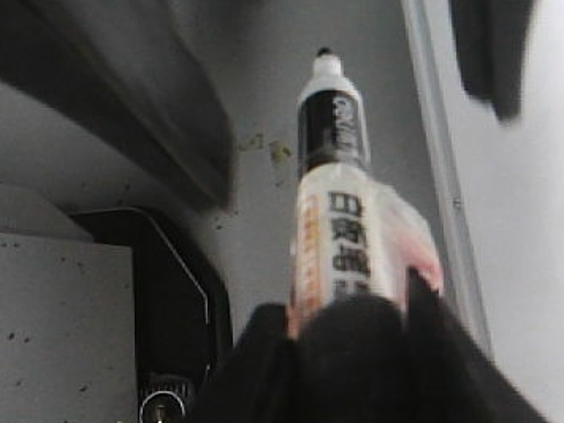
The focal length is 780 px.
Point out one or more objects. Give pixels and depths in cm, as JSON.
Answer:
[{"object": "marker", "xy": [338, 198], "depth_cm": 13.8}]

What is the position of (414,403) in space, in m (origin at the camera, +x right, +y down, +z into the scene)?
(0.015, 0.021, 0.088)

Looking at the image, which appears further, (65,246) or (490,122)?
(65,246)

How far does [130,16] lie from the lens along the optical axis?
0.13 m

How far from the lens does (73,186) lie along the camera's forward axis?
1.17 meters

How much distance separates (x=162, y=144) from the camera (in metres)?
0.14

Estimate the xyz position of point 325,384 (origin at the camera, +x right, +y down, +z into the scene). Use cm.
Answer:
(0.5, 2.0, 9.2)

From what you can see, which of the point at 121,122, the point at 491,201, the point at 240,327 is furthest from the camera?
the point at 240,327

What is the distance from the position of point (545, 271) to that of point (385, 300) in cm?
28.2

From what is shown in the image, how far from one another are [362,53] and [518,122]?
849mm

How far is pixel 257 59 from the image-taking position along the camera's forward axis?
1221 millimetres

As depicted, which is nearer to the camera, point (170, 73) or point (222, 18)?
point (170, 73)

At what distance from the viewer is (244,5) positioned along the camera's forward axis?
4.084 ft

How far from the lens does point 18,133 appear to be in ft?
3.88

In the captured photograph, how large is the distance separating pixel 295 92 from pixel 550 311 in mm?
871

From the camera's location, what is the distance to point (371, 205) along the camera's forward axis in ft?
0.46

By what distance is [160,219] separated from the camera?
106.4 cm
